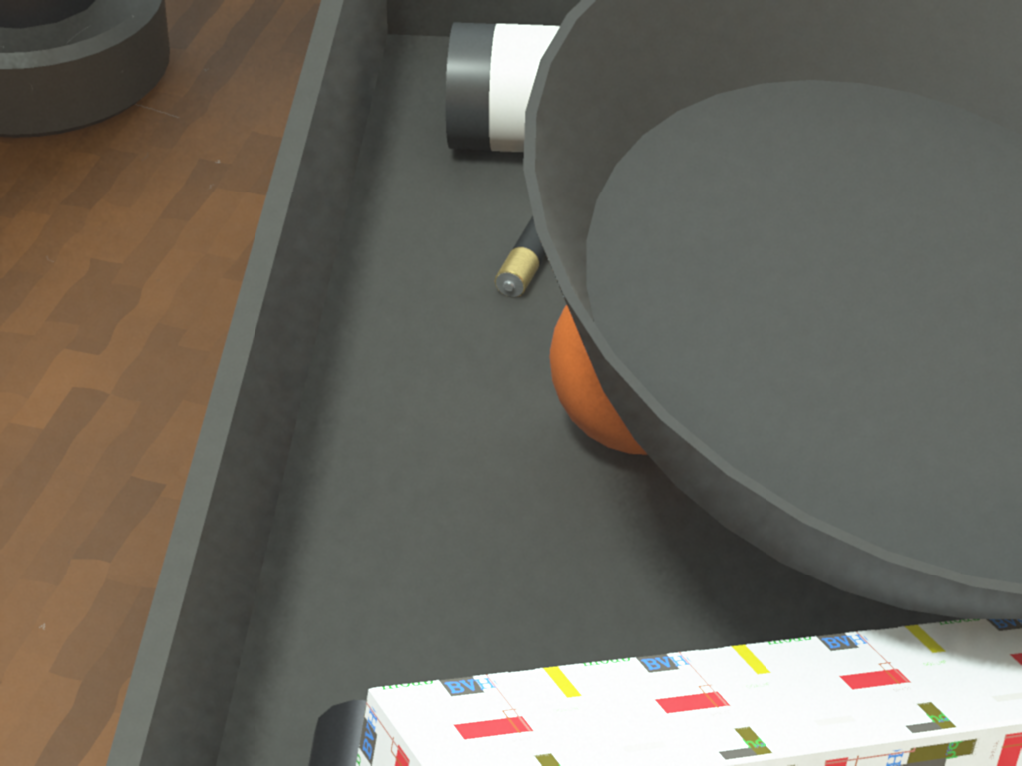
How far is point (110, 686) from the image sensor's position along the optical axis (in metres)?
0.68

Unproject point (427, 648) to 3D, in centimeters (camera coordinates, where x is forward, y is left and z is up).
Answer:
(68.2, 2.3, -7.3)

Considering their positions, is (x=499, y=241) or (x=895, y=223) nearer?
(x=895, y=223)

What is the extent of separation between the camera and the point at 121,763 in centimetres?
55.2

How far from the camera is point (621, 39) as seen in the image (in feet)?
2.26

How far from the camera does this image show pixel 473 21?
933 millimetres

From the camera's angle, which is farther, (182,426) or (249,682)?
(182,426)

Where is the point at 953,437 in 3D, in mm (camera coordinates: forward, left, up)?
(661, -118, -14)

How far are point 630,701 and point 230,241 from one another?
1.058ft

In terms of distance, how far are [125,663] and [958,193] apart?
10.77 inches

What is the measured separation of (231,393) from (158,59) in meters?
0.29

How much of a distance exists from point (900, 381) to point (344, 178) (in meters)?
0.24

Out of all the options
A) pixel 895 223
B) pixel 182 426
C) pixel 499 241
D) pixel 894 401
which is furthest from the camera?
pixel 499 241

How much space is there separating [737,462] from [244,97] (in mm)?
338

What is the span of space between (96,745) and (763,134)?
0.839 feet

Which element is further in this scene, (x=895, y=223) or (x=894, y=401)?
(x=895, y=223)

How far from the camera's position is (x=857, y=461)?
2.125 ft

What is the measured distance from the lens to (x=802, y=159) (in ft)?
2.35

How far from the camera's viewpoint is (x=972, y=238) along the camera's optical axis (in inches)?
28.00

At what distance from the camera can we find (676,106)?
2.348 feet

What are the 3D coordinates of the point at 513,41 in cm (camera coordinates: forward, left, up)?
(85.1, -0.1, 11.7)

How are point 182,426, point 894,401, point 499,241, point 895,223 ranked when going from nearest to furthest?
point 894,401
point 895,223
point 182,426
point 499,241

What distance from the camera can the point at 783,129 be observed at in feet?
2.37
